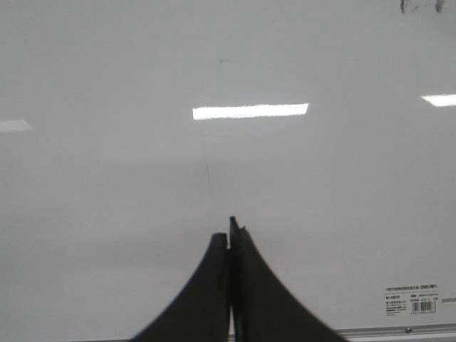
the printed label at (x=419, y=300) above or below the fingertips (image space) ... below
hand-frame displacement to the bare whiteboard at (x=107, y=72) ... left: 0.107 m; up: 0.037 m; forward: 0.216 m
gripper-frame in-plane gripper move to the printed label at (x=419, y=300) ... right: 0.171 m; down: 0.158 m
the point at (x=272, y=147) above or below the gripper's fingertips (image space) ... above
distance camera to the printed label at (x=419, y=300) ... 0.320 m
